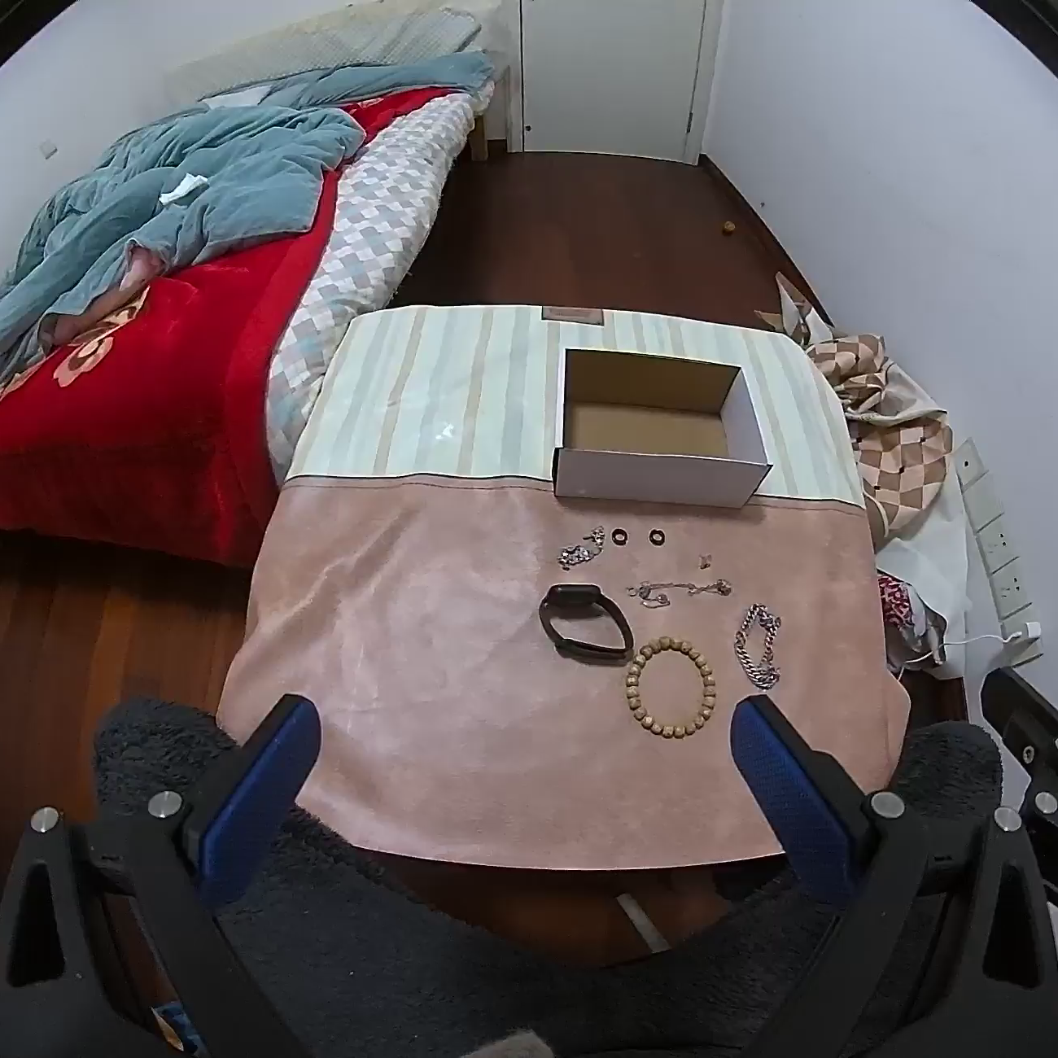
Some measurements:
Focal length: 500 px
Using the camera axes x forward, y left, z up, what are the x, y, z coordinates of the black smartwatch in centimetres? (37.0, -3.2, -3.6)
